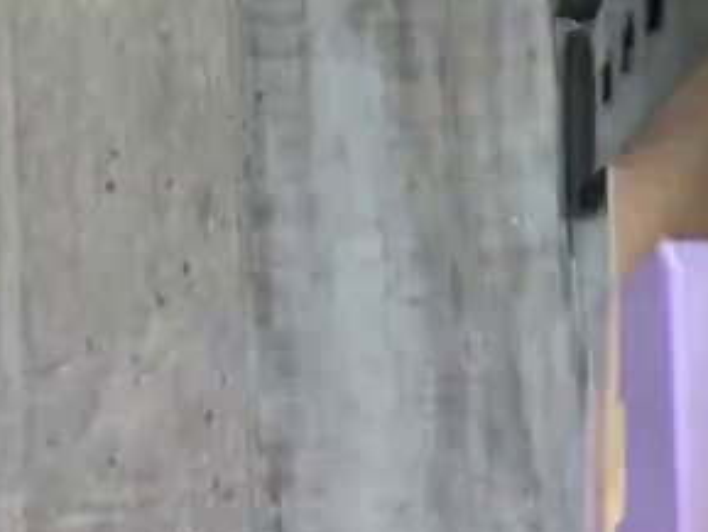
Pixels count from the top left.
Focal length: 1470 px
**Question:** How far from the camera would you say the surface at 109,253 is? Roughly is fine.
**Answer:** 16 inches

**Question:** Camera distance of the surface at 549,403? Roughly is fine.
**Answer:** 15 inches

**Question:** Does the surface at 60,435 fall at a range of less than 20 inches from the camera? (yes/no)
**Answer:** yes

**Question:** Could you tell me how far apart the surface at 549,403 and the surface at 118,511 really are? Roughly is fine.
**Answer:** 5 inches

**Question:** Depth of the surface at 317,42 from the viewer? Roughly is fine.
**Answer:** 16 inches

**Question:** What is the distance between the camera and the surface at 118,511? Roughly is fine.
**Answer:** 15 inches

**Question:** Depth of the surface at 3,518 from the viewer? Roughly is fine.
**Answer:** 15 inches

